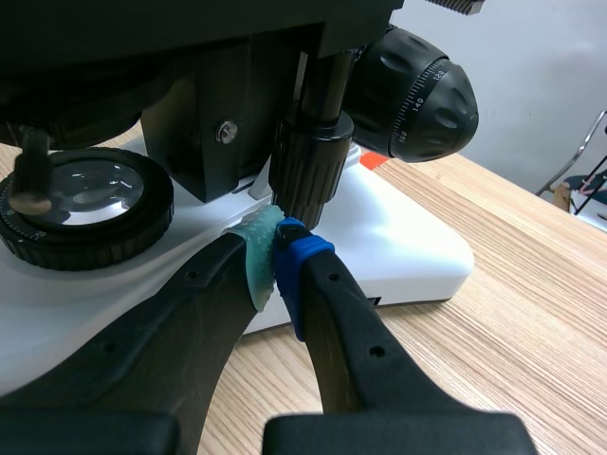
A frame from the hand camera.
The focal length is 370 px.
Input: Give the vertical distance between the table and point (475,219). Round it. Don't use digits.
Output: zero centimetres
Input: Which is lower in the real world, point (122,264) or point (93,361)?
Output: point (122,264)
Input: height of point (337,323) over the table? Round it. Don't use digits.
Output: thirteen centimetres
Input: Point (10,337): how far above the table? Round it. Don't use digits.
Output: six centimetres
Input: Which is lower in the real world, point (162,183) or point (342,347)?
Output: point (162,183)
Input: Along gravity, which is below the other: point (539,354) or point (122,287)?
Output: point (539,354)
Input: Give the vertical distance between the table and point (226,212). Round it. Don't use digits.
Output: seven centimetres
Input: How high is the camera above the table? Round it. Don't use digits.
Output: nineteen centimetres
